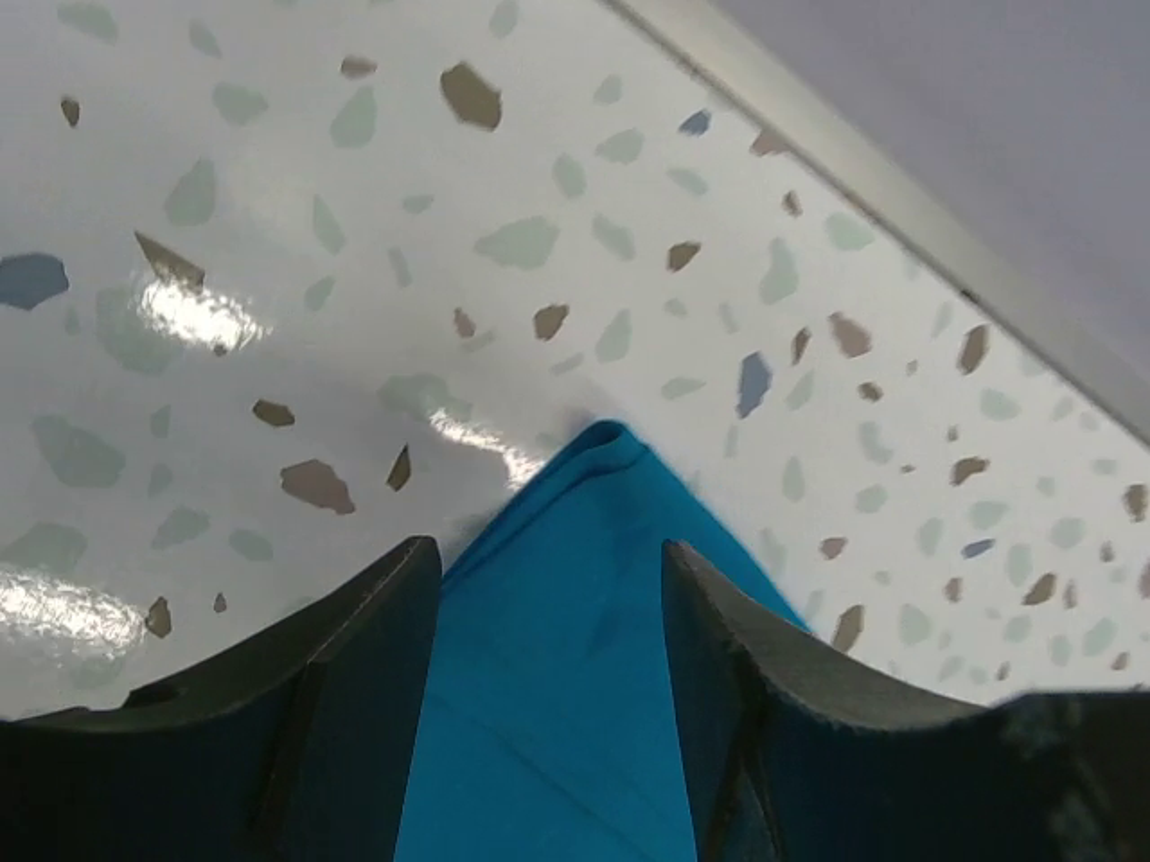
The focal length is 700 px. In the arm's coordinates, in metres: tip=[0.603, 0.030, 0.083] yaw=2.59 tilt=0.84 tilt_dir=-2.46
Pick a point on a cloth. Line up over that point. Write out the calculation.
Cloth: pixel (548, 740)
Where the gripper would land: (481, 507)
Gap right in the image ≈ 0.021 m
Gap up in the image ≈ -0.074 m
Image right, in the arm's axes = (cos(yaw), sin(yaw)) = (cos(2.59), sin(2.59)) = (-0.852, 0.524)
Image up, in the arm's axes = (-sin(yaw), cos(yaw)) = (-0.524, -0.852)
Move = gap right × image right + gap up × image up = 0.021 × (-0.852, 0.524) + (-0.074) × (-0.524, -0.852) = (0.021, 0.074) m
New position = tip + move = (0.603, 0.030) + (0.021, 0.074) = (0.624, 0.104) m
Distance to move = √(0.021² + 0.074²) = 0.077 m
Lined up to begin with (within 0.02 m)? 0.077 ≥ 0.02, so no
